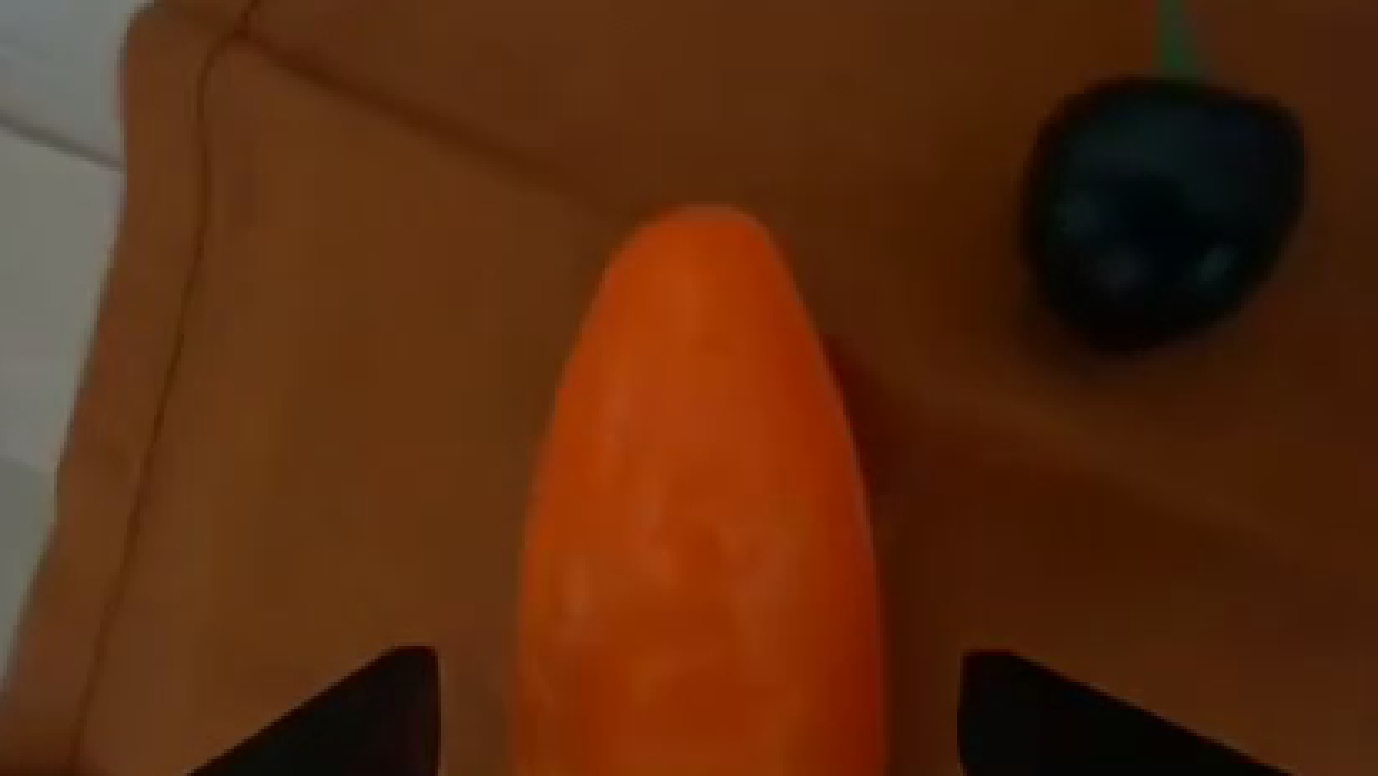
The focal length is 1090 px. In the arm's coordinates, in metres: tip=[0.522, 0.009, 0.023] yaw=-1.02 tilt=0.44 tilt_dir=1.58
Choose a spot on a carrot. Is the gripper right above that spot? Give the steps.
Carrot: pixel (704, 710)
Going straight down, the gripper lands at: (716, 705)
Error right in the picture: about 0.003 m
Error up in the picture: about 0.003 m
Picture right, in the arm's axes = (cos(yaw), sin(yaw)) = (cos(-1.02), sin(-1.02)) = (0.523, -0.852)
Picture up, in the arm's axes = (-sin(yaw), cos(yaw)) = (0.852, 0.523)
Move = error right * picture right + error up * picture up = 0.003 * (0.523, -0.852) + 0.003 * (0.852, 0.523) = (0.004, -0.001) m
Target = tip + move = (0.522, 0.009) + (0.004, -0.001) = (0.526, 0.008) m
Length of the move = sqrt(0.004^2 + (-0.001)^2) = 0.004 m
Lined up (within 0.02 m)? 0.004 < 0.02, so yes
